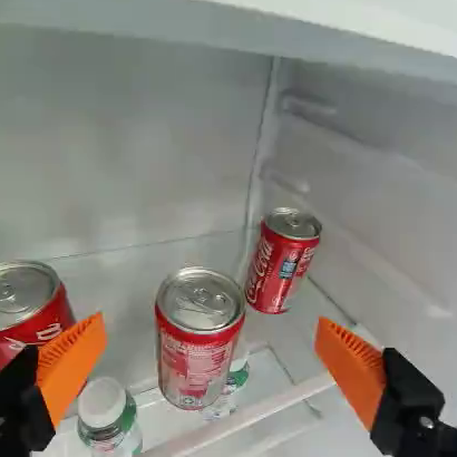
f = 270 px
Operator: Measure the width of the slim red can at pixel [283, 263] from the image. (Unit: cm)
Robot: 5.2
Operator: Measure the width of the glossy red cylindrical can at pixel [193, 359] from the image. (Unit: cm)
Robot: 5.0
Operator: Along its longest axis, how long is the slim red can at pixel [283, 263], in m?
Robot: 0.111
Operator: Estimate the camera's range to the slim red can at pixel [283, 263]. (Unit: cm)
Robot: 24.5
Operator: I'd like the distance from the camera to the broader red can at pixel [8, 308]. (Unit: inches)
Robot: 5.5
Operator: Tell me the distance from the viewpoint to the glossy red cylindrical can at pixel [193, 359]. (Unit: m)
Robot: 0.157
